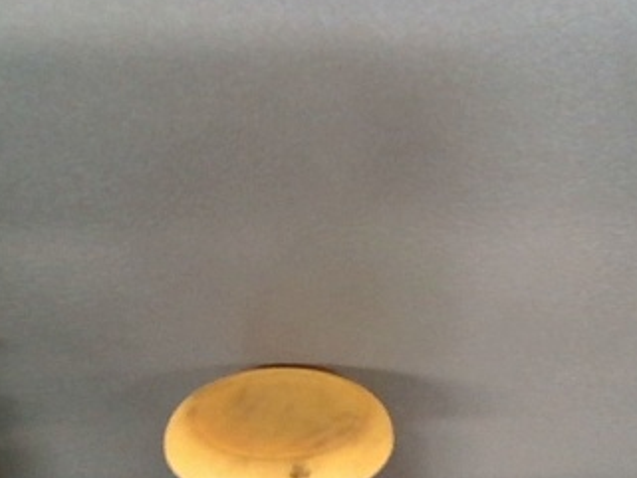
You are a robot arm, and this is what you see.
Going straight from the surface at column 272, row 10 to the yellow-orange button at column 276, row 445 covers 70 millimetres.
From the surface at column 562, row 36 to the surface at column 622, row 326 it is 54 millimetres.
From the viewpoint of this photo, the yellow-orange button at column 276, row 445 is 122 millimetres away.
